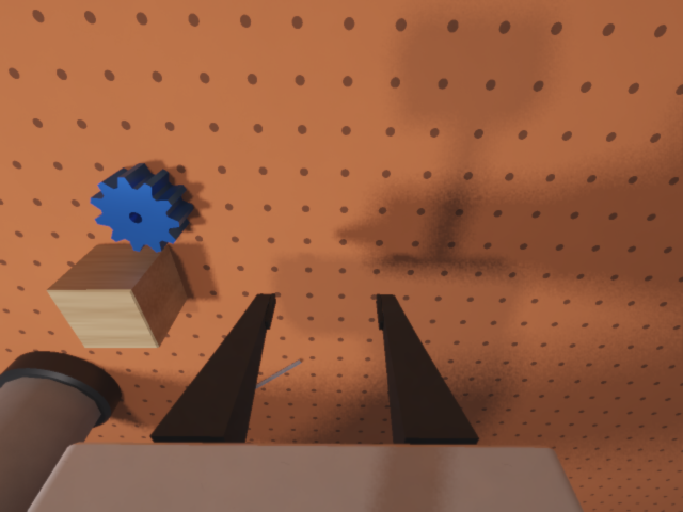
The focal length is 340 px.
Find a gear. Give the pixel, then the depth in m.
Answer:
(144, 202), 0.177 m

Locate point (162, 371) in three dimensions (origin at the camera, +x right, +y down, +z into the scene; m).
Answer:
(-0.154, 0.100, 0.293)

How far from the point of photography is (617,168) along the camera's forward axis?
0.604 feet

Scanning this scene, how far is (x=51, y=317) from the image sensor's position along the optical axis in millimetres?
256

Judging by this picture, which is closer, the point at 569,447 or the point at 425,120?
the point at 425,120

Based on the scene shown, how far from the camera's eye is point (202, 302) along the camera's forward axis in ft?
0.805

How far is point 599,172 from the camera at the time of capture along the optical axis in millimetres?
185

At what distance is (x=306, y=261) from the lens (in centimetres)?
22.3

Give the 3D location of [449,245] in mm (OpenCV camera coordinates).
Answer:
(68, -6, 214)

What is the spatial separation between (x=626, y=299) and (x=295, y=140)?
0.250 m

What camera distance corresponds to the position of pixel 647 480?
398 millimetres

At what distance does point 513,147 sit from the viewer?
0.179 m

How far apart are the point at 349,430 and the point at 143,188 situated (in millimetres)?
293

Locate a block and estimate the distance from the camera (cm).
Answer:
(121, 297), 18.1 cm

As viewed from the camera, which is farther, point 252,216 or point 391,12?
point 252,216

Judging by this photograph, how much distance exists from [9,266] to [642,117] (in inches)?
15.24

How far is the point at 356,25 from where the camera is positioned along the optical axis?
5.87 inches

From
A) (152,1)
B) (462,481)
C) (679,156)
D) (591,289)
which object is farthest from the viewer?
(591,289)

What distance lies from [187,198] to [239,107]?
0.064 metres
